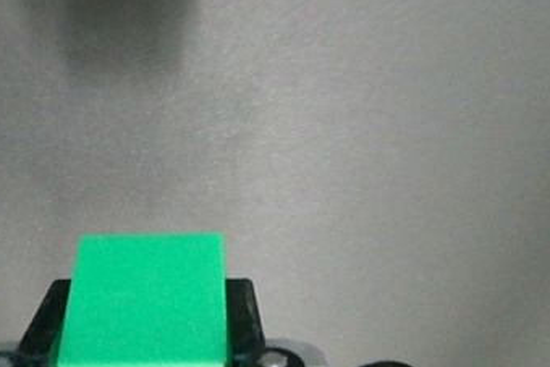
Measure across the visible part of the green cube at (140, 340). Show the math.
True span ≈ 3.4 cm
Edges: (62, 340), (227, 340)
Apparent span = 227 − 62 = 165 px
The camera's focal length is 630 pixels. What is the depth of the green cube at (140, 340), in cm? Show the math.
Depth = focal length × true span ÷ apparent span = 630 × 3.4 ÷ 165 = 13.0 cm
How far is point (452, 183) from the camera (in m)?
0.229
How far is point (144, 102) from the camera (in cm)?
20.8
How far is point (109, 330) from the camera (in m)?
0.131
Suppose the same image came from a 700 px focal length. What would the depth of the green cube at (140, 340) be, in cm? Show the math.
Depth = focal length × true span ÷ apparent span = 700 × 3.4 ÷ 165 = 14.4 cm
